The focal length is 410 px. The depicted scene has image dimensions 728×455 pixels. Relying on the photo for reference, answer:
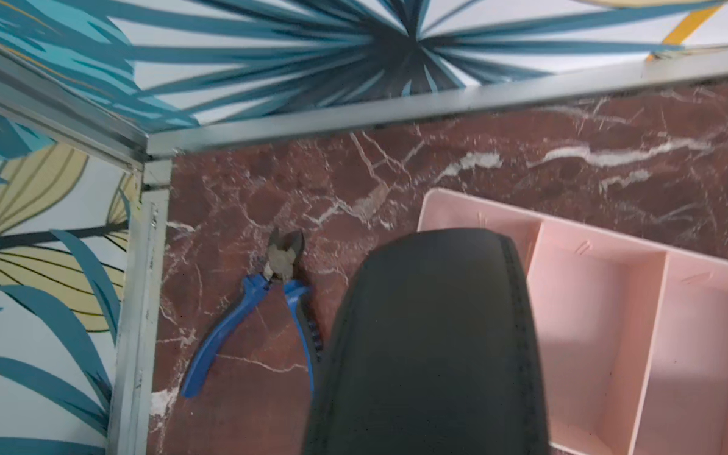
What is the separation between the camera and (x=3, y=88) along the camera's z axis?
34.1 centimetres

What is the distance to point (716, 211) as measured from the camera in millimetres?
270

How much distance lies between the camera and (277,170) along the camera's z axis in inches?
15.01

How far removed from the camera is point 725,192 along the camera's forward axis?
0.887 feet

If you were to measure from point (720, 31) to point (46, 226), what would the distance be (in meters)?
0.581

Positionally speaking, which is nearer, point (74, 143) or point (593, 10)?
point (593, 10)

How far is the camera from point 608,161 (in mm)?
298

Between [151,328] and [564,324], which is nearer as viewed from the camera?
[564,324]

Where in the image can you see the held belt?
(424,408)

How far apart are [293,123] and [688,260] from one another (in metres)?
0.329

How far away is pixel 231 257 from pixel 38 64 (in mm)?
206

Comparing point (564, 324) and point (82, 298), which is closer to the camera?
point (564, 324)

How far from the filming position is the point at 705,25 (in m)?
0.286

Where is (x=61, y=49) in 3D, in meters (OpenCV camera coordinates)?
(-0.227, -0.127, 0.339)

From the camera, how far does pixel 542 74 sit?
1.129 ft

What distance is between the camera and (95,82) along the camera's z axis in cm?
37.9

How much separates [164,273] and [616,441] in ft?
1.235

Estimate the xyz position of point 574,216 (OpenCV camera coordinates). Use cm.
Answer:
(16.1, -0.8, 29.7)
